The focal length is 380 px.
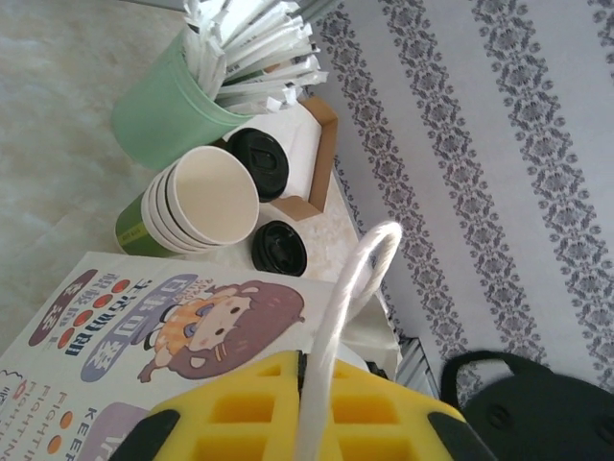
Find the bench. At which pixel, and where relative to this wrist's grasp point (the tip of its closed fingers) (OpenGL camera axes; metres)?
(58, 115), offset (-0.258, 0.159, -0.301)

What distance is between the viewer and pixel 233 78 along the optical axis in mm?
404

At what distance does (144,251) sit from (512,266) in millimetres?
618

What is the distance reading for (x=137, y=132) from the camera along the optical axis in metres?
0.412

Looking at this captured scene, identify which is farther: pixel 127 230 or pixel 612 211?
pixel 612 211

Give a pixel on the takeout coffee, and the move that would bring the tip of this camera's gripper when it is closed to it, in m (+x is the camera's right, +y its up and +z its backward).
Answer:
(216, 197), offset (-0.085, 0.071, -0.285)

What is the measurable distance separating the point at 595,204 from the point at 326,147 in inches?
17.15

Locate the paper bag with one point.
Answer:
[145, 327]

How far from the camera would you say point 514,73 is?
594mm

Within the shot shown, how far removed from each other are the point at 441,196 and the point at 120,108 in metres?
0.561

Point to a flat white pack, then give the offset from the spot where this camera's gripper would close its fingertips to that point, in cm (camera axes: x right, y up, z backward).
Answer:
(298, 144), offset (-0.4, 18.7, -55.3)

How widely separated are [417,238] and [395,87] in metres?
0.298

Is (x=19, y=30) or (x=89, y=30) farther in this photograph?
(x=89, y=30)

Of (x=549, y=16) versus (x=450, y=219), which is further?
(x=450, y=219)

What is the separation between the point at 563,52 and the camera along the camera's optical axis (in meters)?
0.551

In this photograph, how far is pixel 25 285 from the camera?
34.0cm

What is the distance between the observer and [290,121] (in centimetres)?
64.2

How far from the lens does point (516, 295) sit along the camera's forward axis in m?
0.686

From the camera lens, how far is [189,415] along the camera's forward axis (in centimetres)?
6.3

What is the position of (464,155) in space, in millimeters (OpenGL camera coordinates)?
(295, 141, -674)

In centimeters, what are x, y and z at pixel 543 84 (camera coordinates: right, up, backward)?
(37.5, 23.1, -57.6)
